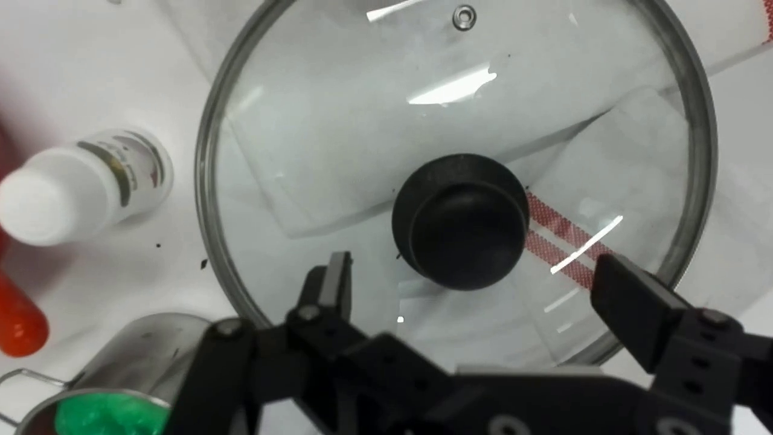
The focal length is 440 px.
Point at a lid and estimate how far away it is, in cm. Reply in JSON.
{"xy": [464, 224], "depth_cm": 16.9}
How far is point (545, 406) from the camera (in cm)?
8.8
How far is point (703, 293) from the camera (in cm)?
25.0
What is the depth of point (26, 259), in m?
0.242
